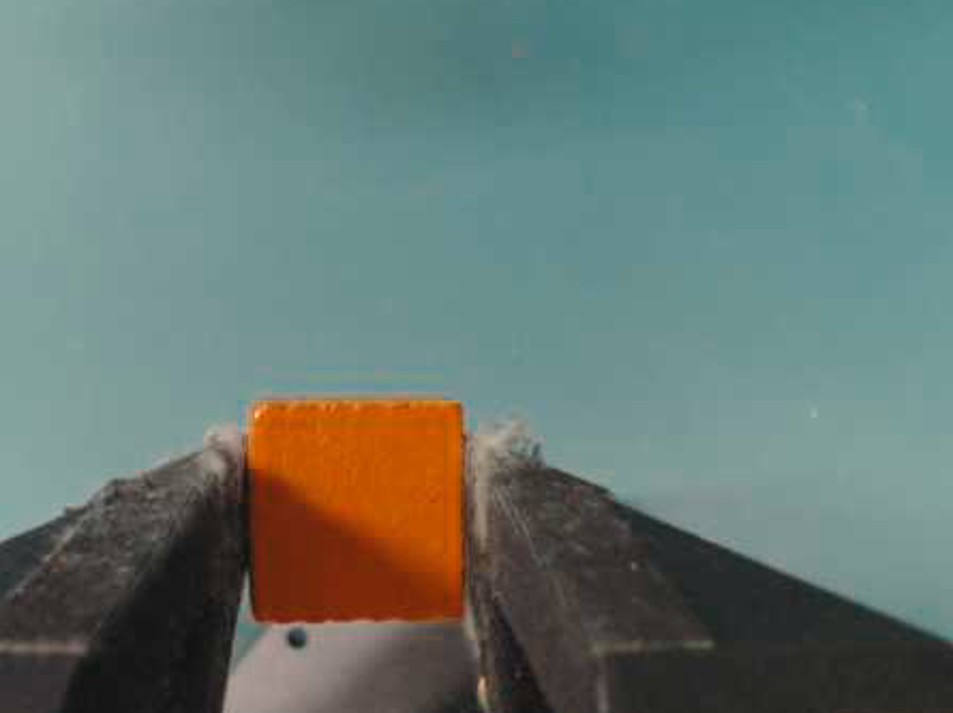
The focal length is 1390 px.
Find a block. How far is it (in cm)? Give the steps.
Position in the image: (354, 476)
Endpoints: (355, 399), (355, 619)
Span in pixels = 619 - 399 = 220 px
Real span ≈ 2.4 cm
Distance from the camera = focal length × real span / span in pixels = 1390 × 2.4 / 220 = 15.2 cm
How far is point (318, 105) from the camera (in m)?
0.325
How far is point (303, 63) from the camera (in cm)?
32.6
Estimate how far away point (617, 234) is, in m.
0.319
